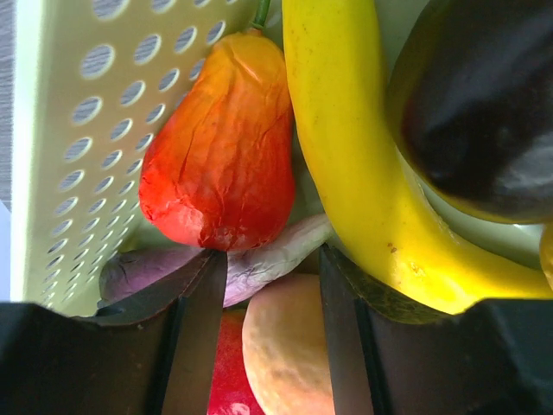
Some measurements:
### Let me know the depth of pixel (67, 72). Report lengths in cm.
It's about 6.6 centimeters away.

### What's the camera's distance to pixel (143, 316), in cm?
About 6.6 centimeters.

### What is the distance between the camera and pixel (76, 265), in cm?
Roughly 15.5 centimeters.

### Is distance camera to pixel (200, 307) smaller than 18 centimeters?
Yes.

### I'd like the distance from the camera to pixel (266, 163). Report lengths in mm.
The camera is 111 millimeters from pixel (266, 163).

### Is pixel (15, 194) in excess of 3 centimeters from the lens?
Yes.

